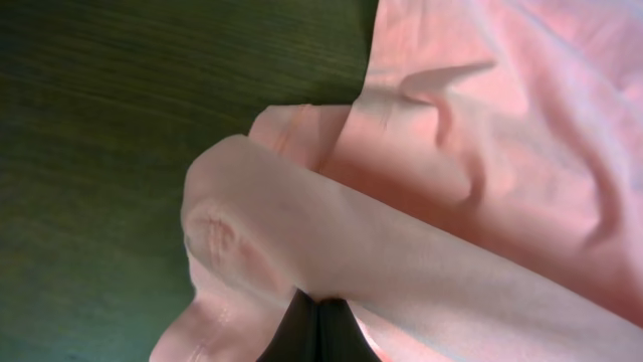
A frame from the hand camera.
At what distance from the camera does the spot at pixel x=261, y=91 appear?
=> around 7.1 inches
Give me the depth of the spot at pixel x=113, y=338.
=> around 6.4 inches
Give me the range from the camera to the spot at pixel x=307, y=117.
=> around 7.0 inches
